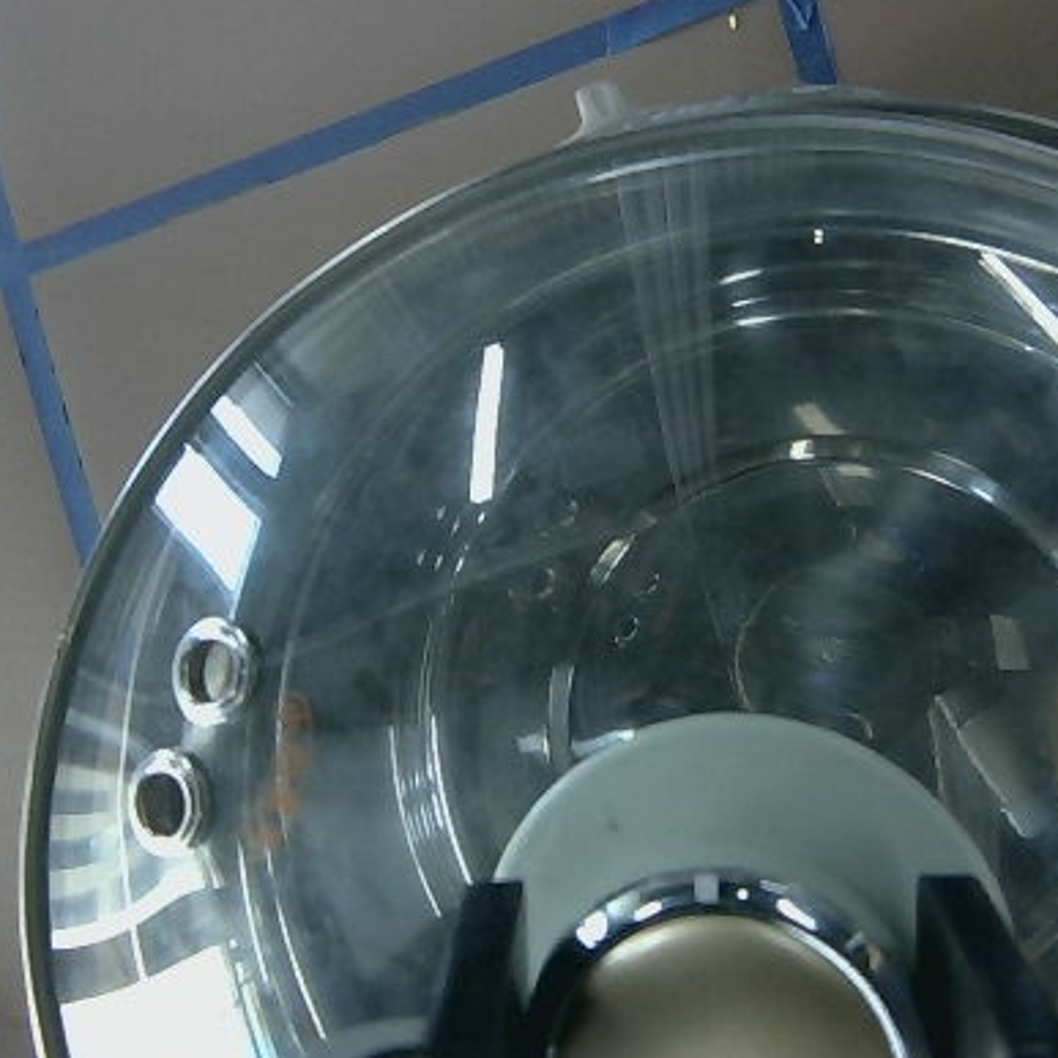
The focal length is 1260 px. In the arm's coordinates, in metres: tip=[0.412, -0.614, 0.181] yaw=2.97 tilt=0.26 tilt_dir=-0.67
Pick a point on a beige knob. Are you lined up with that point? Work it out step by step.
Beige knob: at (717, 1032)
Where the gripper would land: (720, 950)
Gap right in the picture ≈ 0.003 m
Gap up in the picture ≈ -0.001 m
Picture right, in the arm's axes = (cos(yaw), sin(yaw)) = (cos(2.97), sin(2.97)) = (-0.985, 0.171)
Picture up, in the arm's axes = (-sin(yaw), cos(yaw)) = (-0.171, -0.985)
Move = gap right · picture right + gap up · picture up = 0.003 · (-0.985, 0.171) + (-0.001) · (-0.171, -0.985) = (-0.003, 0.001) m
Target = tip + move = (0.412, -0.614) + (-0.003, 0.001) = (0.409, -0.613) m
Length of the move = √((-0.003)² + 0.001²) = 0.003 m
Lined up (within 0.02 m)? 0.003 < 0.02, so yes
